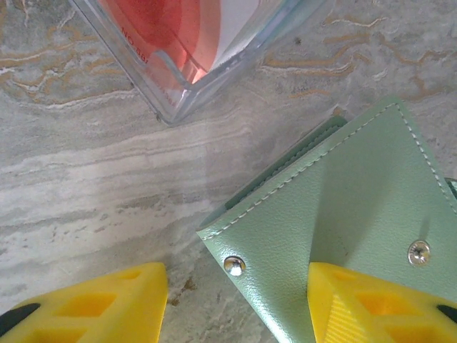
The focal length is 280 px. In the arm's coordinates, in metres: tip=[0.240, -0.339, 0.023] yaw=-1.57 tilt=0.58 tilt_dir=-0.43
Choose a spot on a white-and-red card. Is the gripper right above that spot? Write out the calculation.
White-and-red card: pixel (178, 28)
Going straight down, the gripper lands at: (235, 277)
Gap right in the picture ≈ -0.022 m
Gap up in the picture ≈ 0.067 m
Picture right, in the arm's axes = (cos(yaw), sin(yaw)) = (cos(-1.57), sin(-1.57)) = (0.001, -1.000)
Picture up, in the arm's axes = (-sin(yaw), cos(yaw)) = (1.000, 0.001)
Move = gap right × picture right + gap up × picture up = -0.022 × (0.001, -1.000) + 0.067 × (1.000, 0.001) = (0.067, 0.022) m
New position = tip + move = (0.240, -0.339) + (0.067, 0.022) = (0.307, -0.317) m
Distance to move = √(0.067² + 0.022²) = 0.071 m
Lined up (within 0.02 m)? 0.071 ≥ 0.02, so no
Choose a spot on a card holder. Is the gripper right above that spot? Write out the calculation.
Card holder: pixel (350, 200)
Going straight down, the gripper lands at: (235, 277)
Gap right in the picture ≈ 0.036 m
Gap up in the picture ≈ 0.026 m
Picture right, in the arm's axes = (cos(yaw), sin(yaw)) = (cos(-1.57), sin(-1.57)) = (0.001, -1.000)
Picture up, in the arm's axes = (-sin(yaw), cos(yaw)) = (1.000, 0.001)
Move = gap right × picture right + gap up × picture up = 0.036 × (0.001, -1.000) + 0.026 × (1.000, 0.001) = (0.026, -0.036) m
New position = tip + move = (0.240, -0.339) + (0.026, -0.036) = (0.266, -0.375) m
Distance to move = √(0.026² + (-0.036)²) = 0.044 m
Lined up (within 0.02 m)? 0.044 ≥ 0.02, so no
